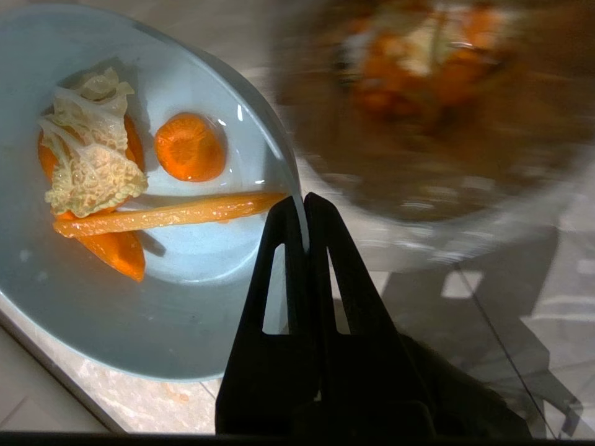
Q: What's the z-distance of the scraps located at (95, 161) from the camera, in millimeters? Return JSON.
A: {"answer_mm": 135}
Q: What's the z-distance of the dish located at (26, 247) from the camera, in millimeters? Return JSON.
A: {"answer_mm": 140}
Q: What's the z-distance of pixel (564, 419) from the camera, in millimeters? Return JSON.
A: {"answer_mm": 720}
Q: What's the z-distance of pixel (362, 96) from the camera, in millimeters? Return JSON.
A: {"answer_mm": 533}
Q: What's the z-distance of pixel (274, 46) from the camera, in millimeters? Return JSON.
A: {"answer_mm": 537}
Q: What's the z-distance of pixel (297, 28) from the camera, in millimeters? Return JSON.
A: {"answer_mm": 521}
